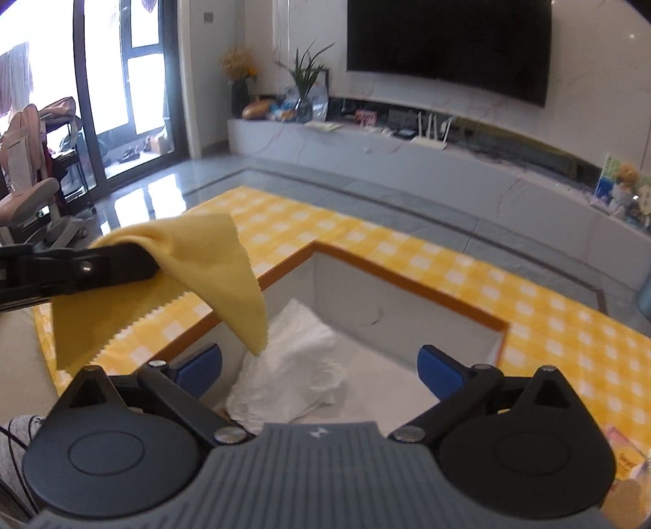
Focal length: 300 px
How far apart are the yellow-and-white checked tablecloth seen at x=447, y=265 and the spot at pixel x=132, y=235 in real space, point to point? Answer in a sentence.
The real-world distance between the yellow-and-white checked tablecloth seen at x=447, y=265 and the spot at pixel x=132, y=235 is approximately 45.6 centimeters.
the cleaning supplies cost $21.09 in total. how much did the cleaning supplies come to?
they came to $21.09.
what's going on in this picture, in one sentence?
a gripper camera looks out over a living room, with a cloth held up by another gripper at the left and an open box in front.
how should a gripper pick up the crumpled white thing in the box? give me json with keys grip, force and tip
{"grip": "pinch a raised fold from above", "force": "light", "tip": "lift it straight up so it clears the box walls"}
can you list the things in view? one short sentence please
there's a tv, a long white ledge, vases with plants, a checked cloth, an open box, some fabric and black gripper parts.
